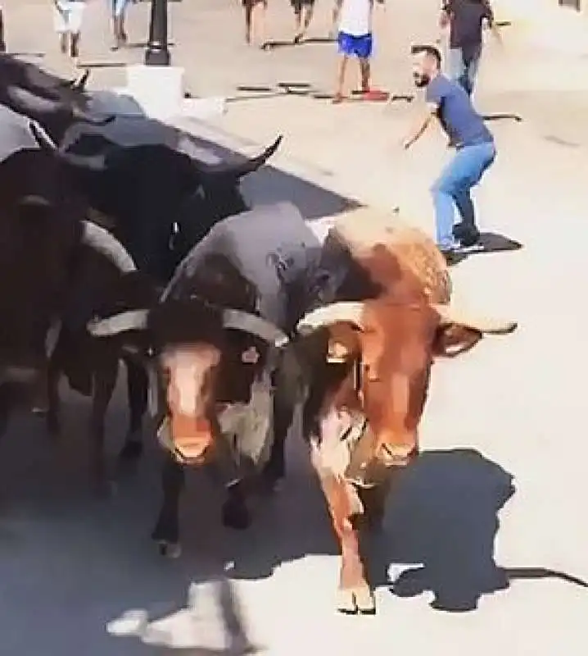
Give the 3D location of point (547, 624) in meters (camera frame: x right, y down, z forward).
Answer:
(1.12, 1.30, 7.10)

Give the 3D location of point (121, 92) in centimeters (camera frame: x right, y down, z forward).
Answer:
(-190, -259, 1775)

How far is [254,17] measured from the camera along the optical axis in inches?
1045

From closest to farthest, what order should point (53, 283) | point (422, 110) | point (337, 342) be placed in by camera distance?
1. point (337, 342)
2. point (53, 283)
3. point (422, 110)

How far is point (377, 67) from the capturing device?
23.2 metres

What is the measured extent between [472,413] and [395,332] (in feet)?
10.1

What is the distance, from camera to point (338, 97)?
20203 mm

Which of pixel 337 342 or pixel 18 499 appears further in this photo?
pixel 18 499

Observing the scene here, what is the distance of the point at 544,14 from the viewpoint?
27609 millimetres

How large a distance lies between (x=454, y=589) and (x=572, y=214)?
776 cm

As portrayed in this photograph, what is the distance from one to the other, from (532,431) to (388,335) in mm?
2903

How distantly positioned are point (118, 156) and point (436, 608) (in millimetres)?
3235

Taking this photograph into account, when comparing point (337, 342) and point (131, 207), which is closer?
point (337, 342)

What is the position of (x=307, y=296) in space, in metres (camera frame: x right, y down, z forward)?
(0.06, -0.15, 7.76)

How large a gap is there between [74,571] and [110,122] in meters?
5.65

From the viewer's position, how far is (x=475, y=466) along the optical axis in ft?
29.0

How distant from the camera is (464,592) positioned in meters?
7.40

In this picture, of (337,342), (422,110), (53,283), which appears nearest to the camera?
(337,342)

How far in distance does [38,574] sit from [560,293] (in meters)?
5.85

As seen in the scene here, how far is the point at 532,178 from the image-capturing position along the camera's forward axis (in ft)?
53.3

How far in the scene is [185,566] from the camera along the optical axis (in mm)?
7566

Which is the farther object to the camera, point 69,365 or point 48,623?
point 69,365

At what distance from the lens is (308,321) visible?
273 inches
